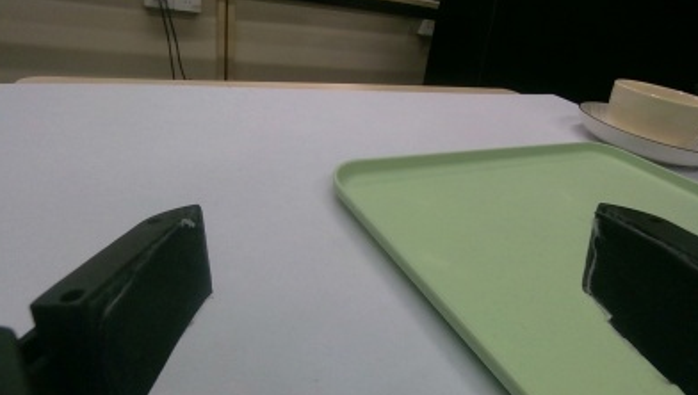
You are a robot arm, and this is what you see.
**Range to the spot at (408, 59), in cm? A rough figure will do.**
188 centimetres.

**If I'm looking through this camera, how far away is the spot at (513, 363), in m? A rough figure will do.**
0.17 metres.

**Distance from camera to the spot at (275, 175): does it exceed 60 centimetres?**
No.

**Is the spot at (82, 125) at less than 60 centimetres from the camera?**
Yes.

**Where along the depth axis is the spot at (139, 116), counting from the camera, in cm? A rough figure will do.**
34 centimetres.

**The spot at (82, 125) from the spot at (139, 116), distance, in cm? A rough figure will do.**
4 centimetres.

